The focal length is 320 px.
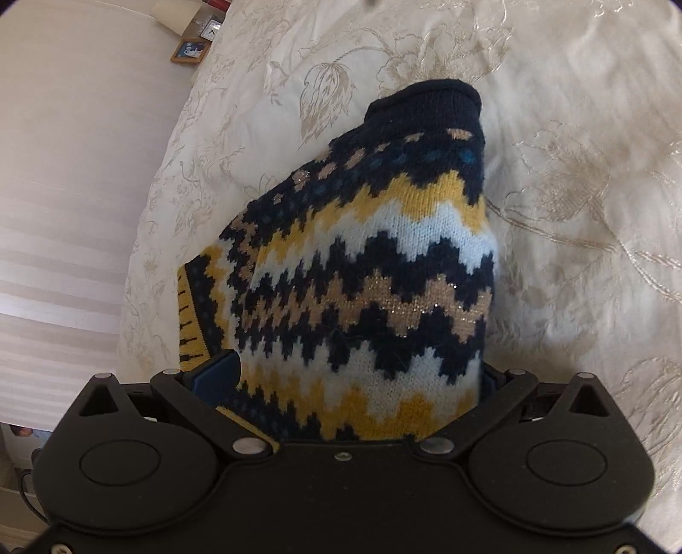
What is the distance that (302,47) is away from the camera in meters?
0.234

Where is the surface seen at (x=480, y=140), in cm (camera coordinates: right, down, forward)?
(5.4, -5.6, 10.9)

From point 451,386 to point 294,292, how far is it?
88 millimetres

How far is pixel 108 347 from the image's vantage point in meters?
1.050

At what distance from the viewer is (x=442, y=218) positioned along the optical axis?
101 millimetres

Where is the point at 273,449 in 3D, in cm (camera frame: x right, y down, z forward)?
(-1.5, 3.4, 5.7)

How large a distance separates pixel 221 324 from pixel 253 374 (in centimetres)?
5.9

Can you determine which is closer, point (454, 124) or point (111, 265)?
point (454, 124)

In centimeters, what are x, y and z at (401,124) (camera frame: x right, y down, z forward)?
(2.5, -7.0, 12.7)

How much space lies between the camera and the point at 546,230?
9.6cm

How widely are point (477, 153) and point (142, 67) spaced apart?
5.771 ft

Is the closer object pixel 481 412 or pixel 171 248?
pixel 481 412

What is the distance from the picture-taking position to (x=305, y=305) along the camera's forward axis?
14.2 centimetres

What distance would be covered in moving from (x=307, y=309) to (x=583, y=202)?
121 mm

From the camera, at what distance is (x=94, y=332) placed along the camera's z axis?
1.008 m

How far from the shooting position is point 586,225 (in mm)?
85

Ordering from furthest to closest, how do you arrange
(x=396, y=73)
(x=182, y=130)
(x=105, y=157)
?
1. (x=105, y=157)
2. (x=182, y=130)
3. (x=396, y=73)

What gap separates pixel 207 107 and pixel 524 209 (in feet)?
1.715

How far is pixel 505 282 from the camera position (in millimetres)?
106

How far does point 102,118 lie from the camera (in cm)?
97.4

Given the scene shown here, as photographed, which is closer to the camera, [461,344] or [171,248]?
[461,344]

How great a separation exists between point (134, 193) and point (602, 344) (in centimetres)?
152.9

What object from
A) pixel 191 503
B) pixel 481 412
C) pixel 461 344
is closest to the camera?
pixel 191 503
